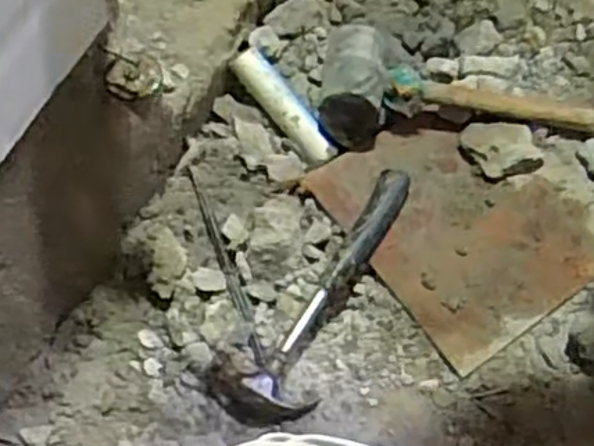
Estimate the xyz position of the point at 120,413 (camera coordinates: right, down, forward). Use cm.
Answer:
(-15.1, 16.3, 68.8)

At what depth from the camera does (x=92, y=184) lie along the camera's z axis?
0.653 meters

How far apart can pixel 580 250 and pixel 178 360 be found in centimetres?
40.2

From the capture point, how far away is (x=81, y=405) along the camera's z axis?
689 mm

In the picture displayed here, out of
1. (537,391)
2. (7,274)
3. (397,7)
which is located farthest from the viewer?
(397,7)

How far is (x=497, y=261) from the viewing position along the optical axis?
773 millimetres

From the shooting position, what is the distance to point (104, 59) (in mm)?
599

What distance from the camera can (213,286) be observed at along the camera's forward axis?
2.440ft

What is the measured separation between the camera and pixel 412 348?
733 mm

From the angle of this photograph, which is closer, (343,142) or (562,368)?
(562,368)

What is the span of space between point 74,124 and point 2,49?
136 mm

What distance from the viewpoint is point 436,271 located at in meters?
0.762

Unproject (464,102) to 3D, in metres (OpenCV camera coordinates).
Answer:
(0.170, -0.122, 0.824)

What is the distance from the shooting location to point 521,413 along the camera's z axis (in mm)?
709

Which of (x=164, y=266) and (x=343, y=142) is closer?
(x=164, y=266)

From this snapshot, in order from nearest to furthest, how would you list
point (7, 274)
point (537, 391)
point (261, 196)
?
1. point (7, 274)
2. point (537, 391)
3. point (261, 196)

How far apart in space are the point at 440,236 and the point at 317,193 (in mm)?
127

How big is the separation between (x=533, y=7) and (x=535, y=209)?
240mm

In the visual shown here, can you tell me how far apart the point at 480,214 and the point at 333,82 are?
19.4 centimetres

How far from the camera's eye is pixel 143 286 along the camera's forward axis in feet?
2.477

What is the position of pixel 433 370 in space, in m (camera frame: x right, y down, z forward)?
(0.123, 0.132, 0.723)

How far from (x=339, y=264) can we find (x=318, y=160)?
0.134m
